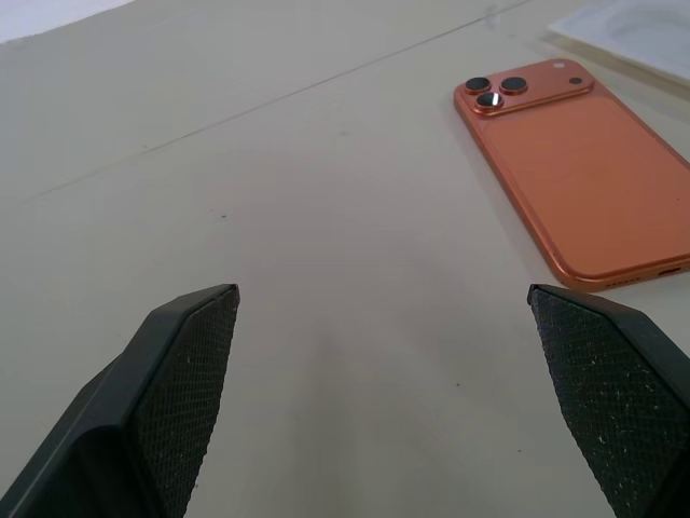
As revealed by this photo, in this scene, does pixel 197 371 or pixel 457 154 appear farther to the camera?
pixel 457 154

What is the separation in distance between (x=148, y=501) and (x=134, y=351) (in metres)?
0.022

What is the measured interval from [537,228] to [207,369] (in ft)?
0.496

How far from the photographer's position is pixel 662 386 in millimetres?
61

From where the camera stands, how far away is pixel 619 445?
6.9 centimetres

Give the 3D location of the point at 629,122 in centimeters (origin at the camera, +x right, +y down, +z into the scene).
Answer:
(14.4, -7.1, 21.3)

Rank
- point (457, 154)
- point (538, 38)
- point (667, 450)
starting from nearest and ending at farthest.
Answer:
point (667, 450) → point (457, 154) → point (538, 38)

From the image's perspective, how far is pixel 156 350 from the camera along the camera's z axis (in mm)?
66

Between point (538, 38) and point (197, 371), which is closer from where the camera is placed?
point (197, 371)

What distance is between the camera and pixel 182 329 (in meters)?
0.071

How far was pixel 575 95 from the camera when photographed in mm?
234

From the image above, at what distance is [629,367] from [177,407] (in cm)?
7.2

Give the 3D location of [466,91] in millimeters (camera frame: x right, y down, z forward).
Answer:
(72, -102, 254)

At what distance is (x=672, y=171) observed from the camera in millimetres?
186

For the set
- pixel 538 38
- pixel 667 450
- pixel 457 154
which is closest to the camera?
pixel 667 450

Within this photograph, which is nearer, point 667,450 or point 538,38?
point 667,450

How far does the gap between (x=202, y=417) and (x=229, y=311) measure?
0.027 m

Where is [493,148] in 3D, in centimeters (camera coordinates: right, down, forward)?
(7.6, -5.9, 22.0)

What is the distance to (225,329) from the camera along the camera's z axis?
0.094 metres

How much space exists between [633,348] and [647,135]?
186 mm

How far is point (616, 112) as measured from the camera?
21.9 cm

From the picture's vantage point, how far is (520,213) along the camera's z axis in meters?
0.192

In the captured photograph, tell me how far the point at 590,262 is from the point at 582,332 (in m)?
0.098
